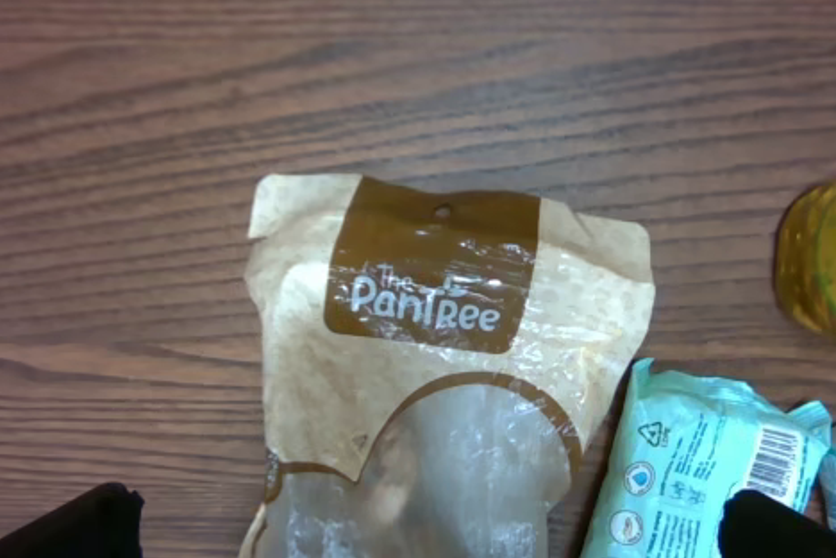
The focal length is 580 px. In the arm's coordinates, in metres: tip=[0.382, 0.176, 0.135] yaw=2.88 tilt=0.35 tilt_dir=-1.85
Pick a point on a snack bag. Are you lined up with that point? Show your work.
Snack bag: pixel (456, 304)
Spot straight below the gripper: (444, 376)
Offset right in the picture ≈ 0.004 m
Offset up in the picture ≈ 0.027 m
Picture right, in the arm's axes = (cos(yaw), sin(yaw)) = (cos(2.88), sin(2.88)) = (-0.966, 0.259)
Picture up, in the arm's axes = (-sin(yaw), cos(yaw)) = (-0.259, -0.966)
Move = offset right × picture right + offset up × picture up = 0.004 × (-0.966, 0.259) + 0.027 × (-0.259, -0.966) = (-0.011, -0.025) m
Goal = tip + move = (0.382, 0.176) + (-0.011, -0.025) = (0.371, 0.151) m
Distance to move = √((-0.011)² + (-0.025)²) = 0.027 m
Lined up (within 0.02 m)? 0.027 ≥ 0.02, so no
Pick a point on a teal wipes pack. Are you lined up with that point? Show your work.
Teal wipes pack: pixel (710, 442)
Spot straight below the gripper: (444, 376)
Offset right in the picture ≈ 0.100 m
Offset up in the picture ≈ -0.025 m
Picture right, in the arm's axes = (cos(yaw), sin(yaw)) = (cos(2.88), sin(2.88)) = (-0.966, 0.259)
Picture up, in the arm's axes = (-sin(yaw), cos(yaw)) = (-0.259, -0.966)
Move = offset right × picture right + offset up × picture up = 0.100 × (-0.966, 0.259) + (-0.025) × (-0.259, -0.966) = (-0.090, 0.050) m
Goal = tip + move = (0.382, 0.176) + (-0.090, 0.050) = (0.292, 0.226) m
Distance to move = √((-0.090)² + 0.050²) = 0.103 m
Lined up (within 0.02 m)? 0.103 ≥ 0.02, so no
